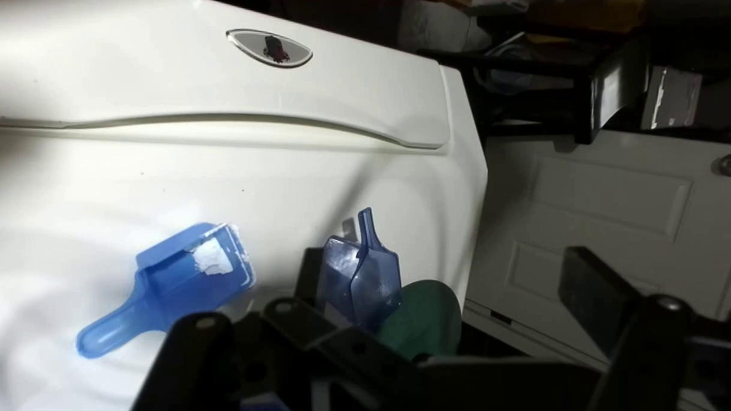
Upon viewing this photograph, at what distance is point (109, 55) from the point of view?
1.066 ft

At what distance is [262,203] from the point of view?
398 mm

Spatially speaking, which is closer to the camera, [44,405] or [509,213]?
[44,405]

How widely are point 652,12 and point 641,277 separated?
4.390ft

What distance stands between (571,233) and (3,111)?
161.9cm

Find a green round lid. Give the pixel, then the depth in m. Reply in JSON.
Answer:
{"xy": [425, 314], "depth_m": 0.588}

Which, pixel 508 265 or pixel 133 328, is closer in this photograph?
pixel 133 328

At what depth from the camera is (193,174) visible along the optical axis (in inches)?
13.80

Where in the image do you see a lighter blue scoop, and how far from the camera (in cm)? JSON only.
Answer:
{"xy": [187, 276], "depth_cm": 34.6}

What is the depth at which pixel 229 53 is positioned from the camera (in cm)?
39.7

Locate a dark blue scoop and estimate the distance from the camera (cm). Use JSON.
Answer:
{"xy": [363, 279], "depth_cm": 41.8}

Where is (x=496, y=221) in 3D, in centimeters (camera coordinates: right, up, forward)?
(52.4, -6.3, 176.0)

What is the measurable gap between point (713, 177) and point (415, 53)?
107.3 cm

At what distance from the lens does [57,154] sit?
28.9 centimetres

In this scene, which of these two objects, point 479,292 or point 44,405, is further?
point 479,292

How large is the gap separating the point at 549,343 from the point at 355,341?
5.797 feet

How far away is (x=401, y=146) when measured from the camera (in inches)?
21.02

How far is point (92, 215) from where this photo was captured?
30.8 centimetres

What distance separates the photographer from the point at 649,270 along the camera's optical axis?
1445 millimetres

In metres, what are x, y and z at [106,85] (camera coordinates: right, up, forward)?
(-0.188, 0.087, 0.318)
